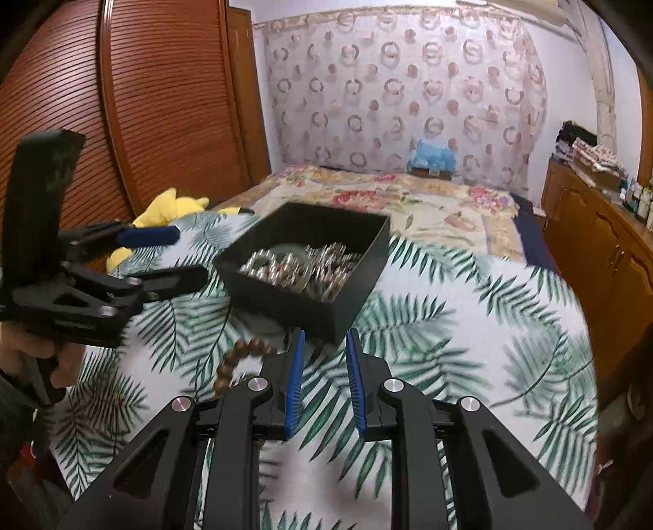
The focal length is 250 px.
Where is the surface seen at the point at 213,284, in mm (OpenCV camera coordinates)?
(-134, 11, 280)

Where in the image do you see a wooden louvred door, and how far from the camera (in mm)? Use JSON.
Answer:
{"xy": [163, 102], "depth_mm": 714}

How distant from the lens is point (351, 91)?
5.273 feet

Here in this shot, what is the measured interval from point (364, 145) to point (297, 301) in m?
2.040

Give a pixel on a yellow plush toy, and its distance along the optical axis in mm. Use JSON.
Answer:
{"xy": [172, 208], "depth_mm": 650}

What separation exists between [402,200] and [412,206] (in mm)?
73

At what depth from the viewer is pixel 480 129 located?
4.506ft

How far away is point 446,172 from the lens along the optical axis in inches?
63.36

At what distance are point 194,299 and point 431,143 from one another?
6.557 ft

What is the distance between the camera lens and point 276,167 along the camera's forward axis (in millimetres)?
2334

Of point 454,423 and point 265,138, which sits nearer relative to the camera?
point 454,423

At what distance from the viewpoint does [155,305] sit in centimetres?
26.2

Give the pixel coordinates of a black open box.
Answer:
(359, 253)

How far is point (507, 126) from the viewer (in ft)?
4.048

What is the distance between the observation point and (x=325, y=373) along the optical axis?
0.604ft

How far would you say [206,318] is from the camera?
0.787ft

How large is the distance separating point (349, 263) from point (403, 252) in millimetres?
80

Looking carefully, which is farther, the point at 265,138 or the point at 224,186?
the point at 265,138

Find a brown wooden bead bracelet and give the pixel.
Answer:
(235, 359)

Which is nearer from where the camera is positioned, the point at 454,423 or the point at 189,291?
the point at 454,423

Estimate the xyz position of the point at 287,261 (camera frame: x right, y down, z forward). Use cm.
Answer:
(-3.8, -1.3, 25.6)
